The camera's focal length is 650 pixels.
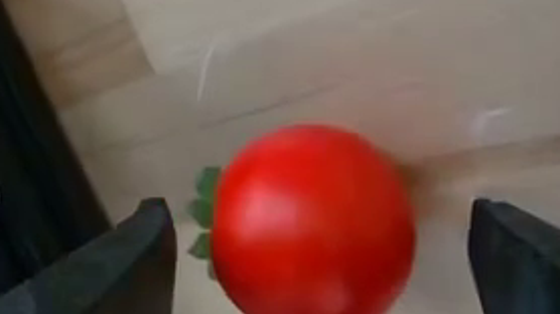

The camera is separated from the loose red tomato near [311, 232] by 4 inches.
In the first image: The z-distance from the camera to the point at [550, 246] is 3 inches.
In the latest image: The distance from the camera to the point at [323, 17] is 4 inches.
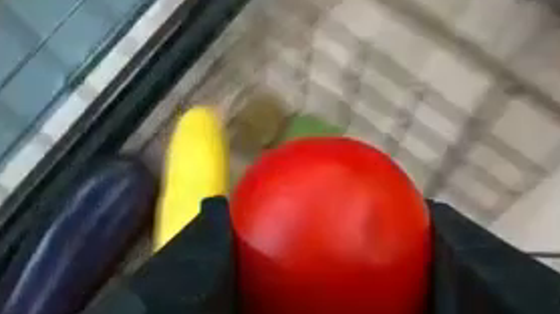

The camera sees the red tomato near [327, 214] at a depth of 3 inches.
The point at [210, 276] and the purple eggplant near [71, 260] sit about 9 inches from each other.
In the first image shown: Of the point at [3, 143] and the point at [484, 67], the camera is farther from the point at [3, 143].
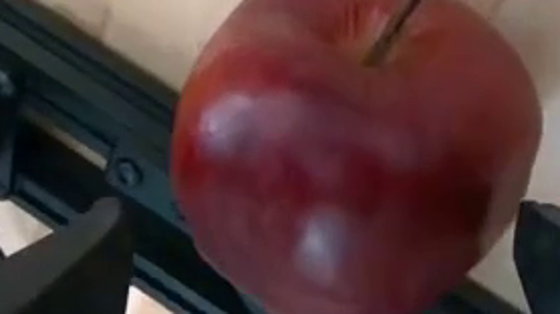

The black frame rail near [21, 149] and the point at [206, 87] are 5 inches apart.
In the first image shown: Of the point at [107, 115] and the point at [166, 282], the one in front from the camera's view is the point at [166, 282].
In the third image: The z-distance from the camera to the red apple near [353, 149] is 4 inches.
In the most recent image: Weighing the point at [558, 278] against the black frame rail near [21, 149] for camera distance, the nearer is the point at [558, 278].
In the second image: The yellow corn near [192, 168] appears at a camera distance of 12 inches.
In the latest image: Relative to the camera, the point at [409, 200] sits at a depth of 4 inches.
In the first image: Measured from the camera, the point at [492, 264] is 4 inches away.
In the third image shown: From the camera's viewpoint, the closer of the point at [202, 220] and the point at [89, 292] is the point at [89, 292].
